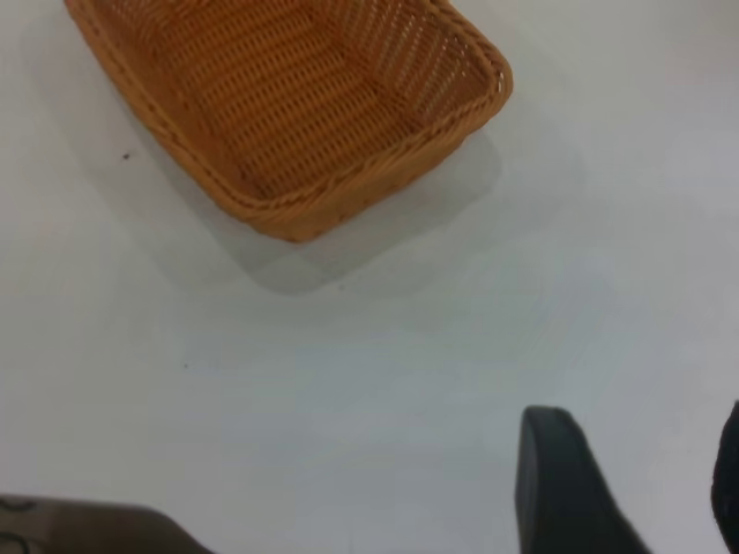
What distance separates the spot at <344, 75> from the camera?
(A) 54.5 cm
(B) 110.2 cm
A
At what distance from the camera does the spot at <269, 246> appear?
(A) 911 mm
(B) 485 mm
B
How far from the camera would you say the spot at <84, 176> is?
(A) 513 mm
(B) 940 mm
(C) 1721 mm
A
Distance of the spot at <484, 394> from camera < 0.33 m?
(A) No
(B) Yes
A
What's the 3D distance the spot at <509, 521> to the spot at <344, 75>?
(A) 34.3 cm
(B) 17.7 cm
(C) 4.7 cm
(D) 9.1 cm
A
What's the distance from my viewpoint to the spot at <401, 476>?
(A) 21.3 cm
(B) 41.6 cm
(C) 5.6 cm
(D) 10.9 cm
B
